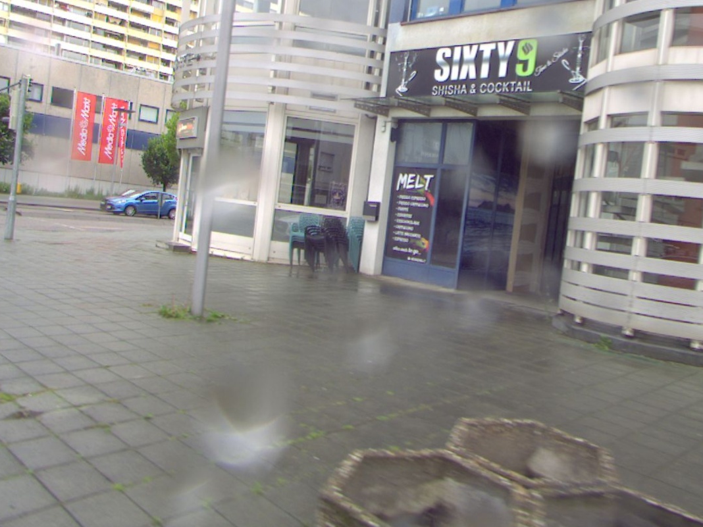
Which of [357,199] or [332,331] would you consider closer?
[332,331]

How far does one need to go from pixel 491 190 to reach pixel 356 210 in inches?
123

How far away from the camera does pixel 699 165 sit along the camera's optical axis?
7070 mm

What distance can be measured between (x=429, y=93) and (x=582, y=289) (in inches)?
219

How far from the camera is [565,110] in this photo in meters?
10.2

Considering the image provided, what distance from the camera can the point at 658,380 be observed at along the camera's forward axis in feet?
20.7

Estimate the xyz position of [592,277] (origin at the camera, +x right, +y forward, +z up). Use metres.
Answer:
(2.94, 7.78, -0.17)

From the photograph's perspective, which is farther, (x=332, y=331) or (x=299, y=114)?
(x=299, y=114)

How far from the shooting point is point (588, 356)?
7005mm

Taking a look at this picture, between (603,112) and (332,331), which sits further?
(603,112)

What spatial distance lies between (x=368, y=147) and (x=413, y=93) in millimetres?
1970

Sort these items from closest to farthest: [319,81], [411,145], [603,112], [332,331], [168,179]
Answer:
[332,331]
[603,112]
[411,145]
[319,81]
[168,179]

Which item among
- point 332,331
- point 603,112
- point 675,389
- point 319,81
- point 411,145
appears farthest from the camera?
point 319,81

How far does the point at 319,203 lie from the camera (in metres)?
17.4

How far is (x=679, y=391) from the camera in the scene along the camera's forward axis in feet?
22.7

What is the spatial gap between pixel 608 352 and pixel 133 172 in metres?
57.6

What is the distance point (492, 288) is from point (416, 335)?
19.4 feet

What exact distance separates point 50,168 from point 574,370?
57.3 m

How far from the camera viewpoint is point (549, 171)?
13381 mm

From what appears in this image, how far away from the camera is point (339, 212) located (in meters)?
14.1

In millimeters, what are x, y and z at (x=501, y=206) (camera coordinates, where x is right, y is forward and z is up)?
(2945, 12507, 1059)

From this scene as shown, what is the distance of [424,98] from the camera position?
11852 millimetres

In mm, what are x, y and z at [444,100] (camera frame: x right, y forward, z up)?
(1748, 11908, 2913)
